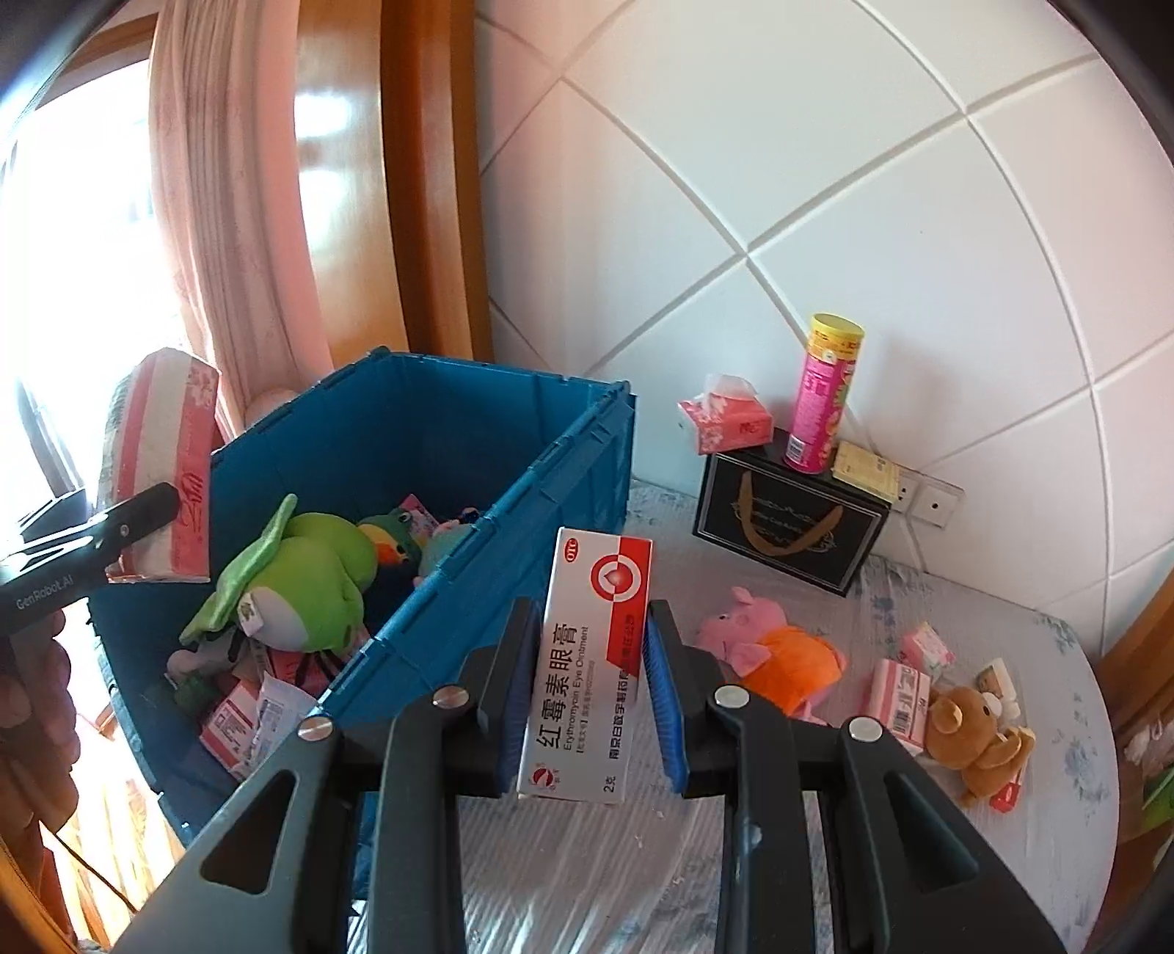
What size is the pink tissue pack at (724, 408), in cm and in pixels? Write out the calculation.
Real size ≈ 10.5 cm
Endpoints: (712, 376), (739, 448)
Size in the image = √((739 − 712)² + (448 − 376)²) = 77 px
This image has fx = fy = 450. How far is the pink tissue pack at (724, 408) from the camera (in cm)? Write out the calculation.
Depth = focal length × real size / size in the image = 450 × 10.5 / 77 = 61.4 cm
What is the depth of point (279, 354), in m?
1.255
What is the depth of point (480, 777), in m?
0.061
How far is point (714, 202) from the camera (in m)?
0.520
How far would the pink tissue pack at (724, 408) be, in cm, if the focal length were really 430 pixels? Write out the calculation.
Depth = focal length × real size / size in the image = 430 × 10.5 / 77 = 58.6 cm
